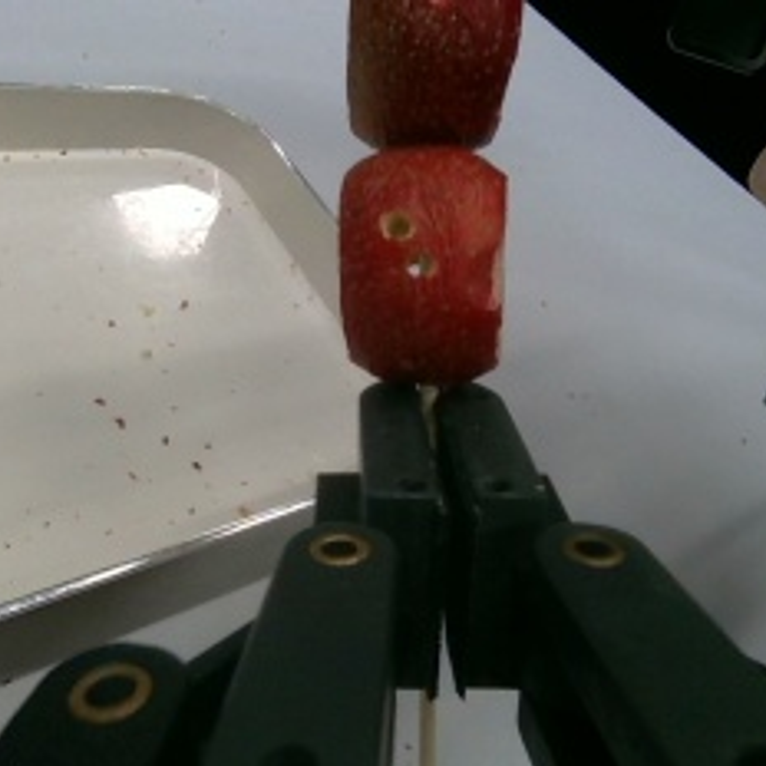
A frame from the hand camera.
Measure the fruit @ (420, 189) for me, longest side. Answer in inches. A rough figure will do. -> About 1 in.
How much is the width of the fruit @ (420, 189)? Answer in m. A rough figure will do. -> About 0.02 m.
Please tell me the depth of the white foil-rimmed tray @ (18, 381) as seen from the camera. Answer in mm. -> About 159 mm.
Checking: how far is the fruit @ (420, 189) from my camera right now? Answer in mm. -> About 86 mm.
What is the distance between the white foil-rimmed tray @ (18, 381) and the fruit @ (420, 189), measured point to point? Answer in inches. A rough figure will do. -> About 4 in.
